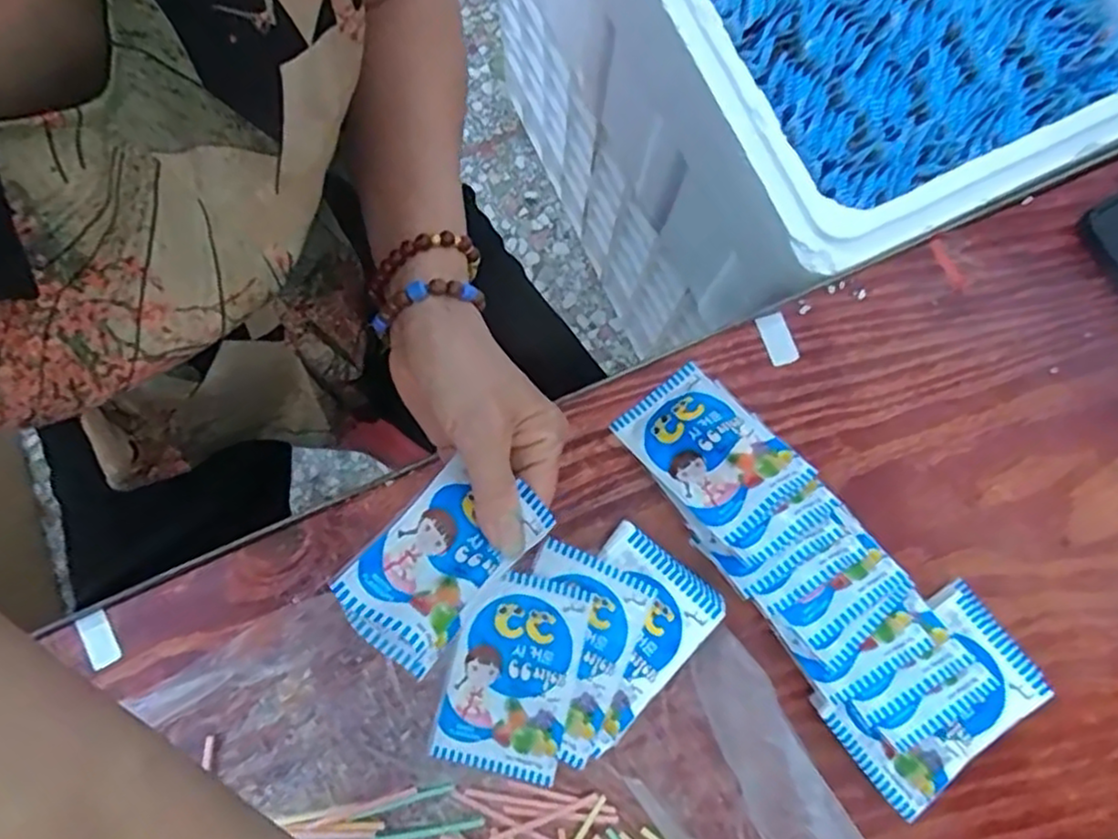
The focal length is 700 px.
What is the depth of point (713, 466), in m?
0.397
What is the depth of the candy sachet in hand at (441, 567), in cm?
31.2
